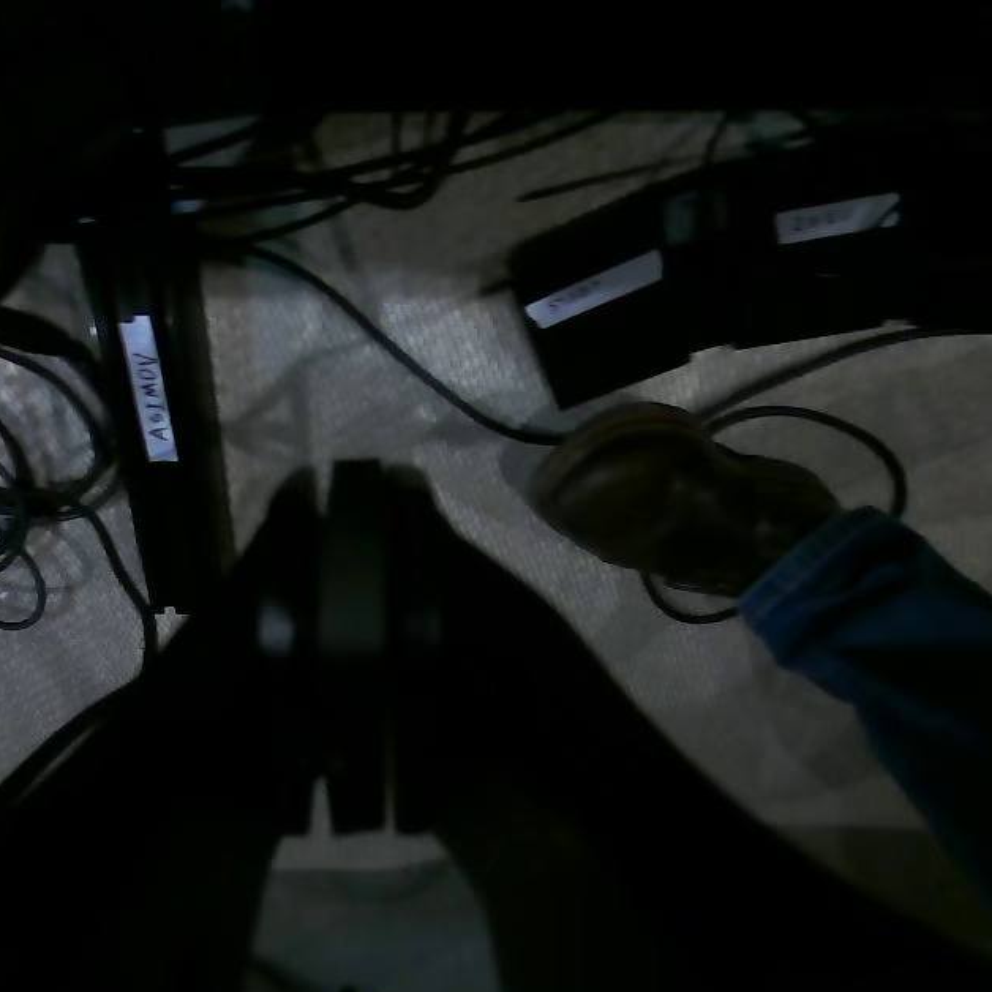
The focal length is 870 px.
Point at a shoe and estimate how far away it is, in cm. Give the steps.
Location: (661, 490)
Edge pixels: (645, 574), (711, 438)
Span in the image = √((711 − 645)² + (574 − 438)²) = 151 px
Real span ≈ 9.4 cm
Depth = focal length × real span / span in the image = 870 × 9.4 / 151 = 54.2 cm
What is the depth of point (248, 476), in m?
0.599
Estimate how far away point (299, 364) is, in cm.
55.6
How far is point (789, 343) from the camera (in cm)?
56.3
